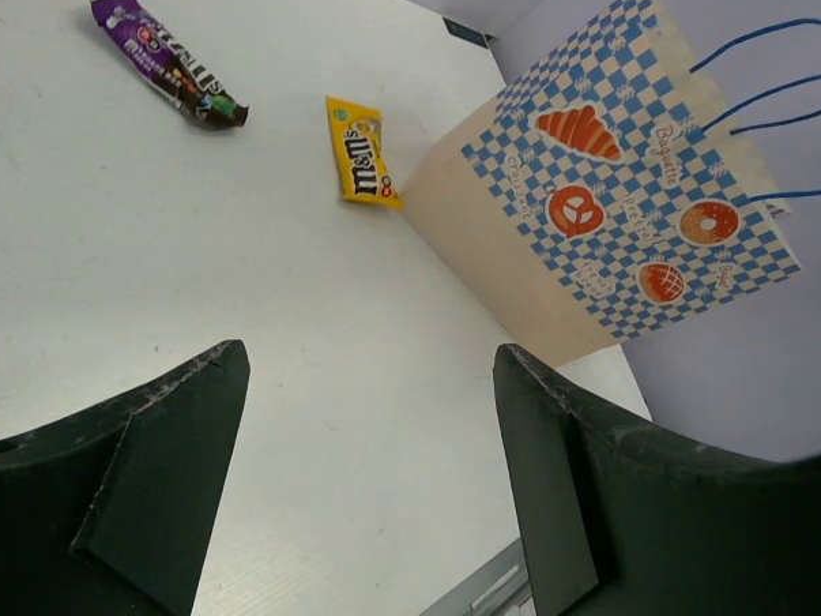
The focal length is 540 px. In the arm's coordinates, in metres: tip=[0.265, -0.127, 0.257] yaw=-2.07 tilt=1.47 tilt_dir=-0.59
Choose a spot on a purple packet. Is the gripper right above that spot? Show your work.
Purple packet: at (162, 60)
Going straight down, the gripper lands at: (112, 490)
Gap right in the picture ≈ -0.055 m, ignoring height (the point only appears right of the landing spot because of the viewpoint)
Gap up in the picture ≈ 0.318 m
Picture right, in the arm's axes = (cos(yaw), sin(yaw)) = (cos(-2.07), sin(-2.07)) = (-0.479, -0.878)
Picture up, in the arm's axes = (-sin(yaw), cos(yaw)) = (0.878, -0.479)
Move = gap right × picture right + gap up × picture up = -0.055 × (-0.479, -0.878) + 0.318 × (0.878, -0.479) = (0.306, -0.104) m
Goal = tip + move = (0.265, -0.127) + (0.306, -0.104) = (0.571, -0.231) m
Length of the move = √(0.306² + (-0.104)²) = 0.323 m
Lined up (within 0.02 m)? 0.323 ≥ 0.02, so no
